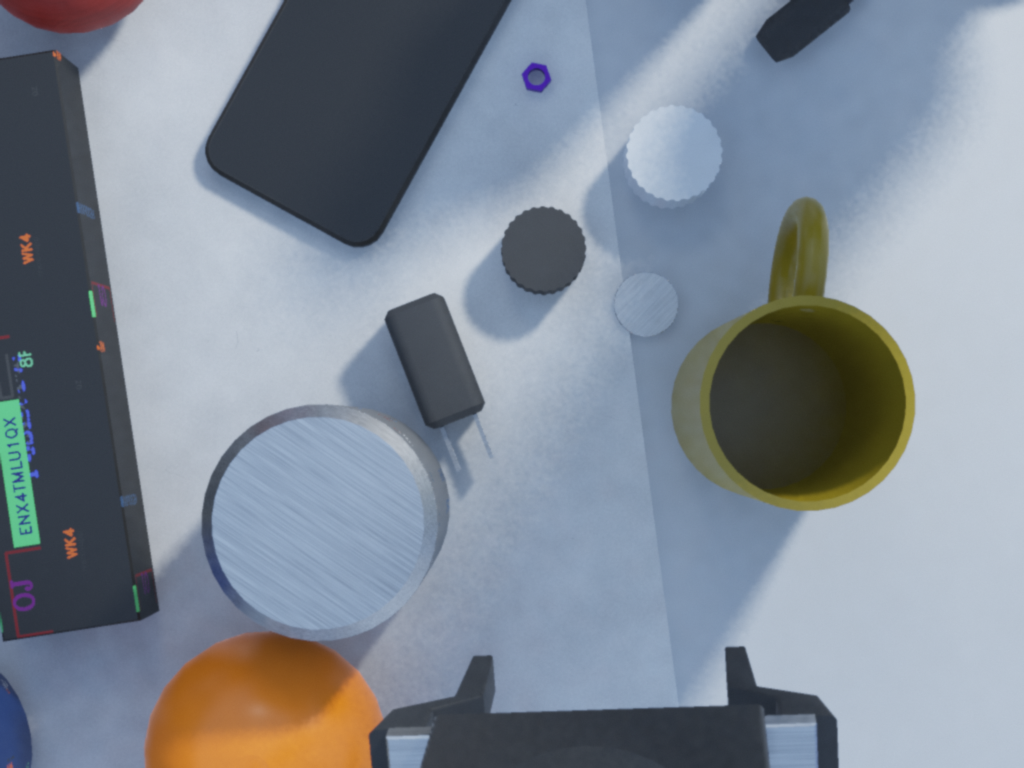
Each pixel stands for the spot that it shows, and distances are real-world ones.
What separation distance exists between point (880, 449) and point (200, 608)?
25.7 centimetres

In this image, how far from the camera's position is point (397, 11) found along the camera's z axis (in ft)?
2.315

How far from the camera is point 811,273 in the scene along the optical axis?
613 mm

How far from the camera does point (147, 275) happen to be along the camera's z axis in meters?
0.712

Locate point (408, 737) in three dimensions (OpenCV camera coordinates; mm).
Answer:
(-24, 82, 450)

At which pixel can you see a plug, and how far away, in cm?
(436, 365), 68.3 cm

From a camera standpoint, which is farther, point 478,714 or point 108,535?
point 108,535

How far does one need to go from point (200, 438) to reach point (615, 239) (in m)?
0.169

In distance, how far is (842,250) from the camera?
712 mm

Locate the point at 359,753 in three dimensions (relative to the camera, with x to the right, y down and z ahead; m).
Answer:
(-0.051, 0.124, 0.647)

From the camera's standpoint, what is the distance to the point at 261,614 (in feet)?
1.969

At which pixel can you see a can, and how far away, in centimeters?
[324,520], 60.0 centimeters

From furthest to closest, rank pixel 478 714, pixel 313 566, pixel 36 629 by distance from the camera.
pixel 36 629 → pixel 313 566 → pixel 478 714

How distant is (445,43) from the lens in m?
0.705

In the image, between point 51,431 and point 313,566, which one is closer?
point 313,566

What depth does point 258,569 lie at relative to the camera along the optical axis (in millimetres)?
600

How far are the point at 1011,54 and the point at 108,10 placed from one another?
328mm

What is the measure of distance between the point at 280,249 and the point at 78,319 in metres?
0.080

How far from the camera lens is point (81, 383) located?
675 millimetres
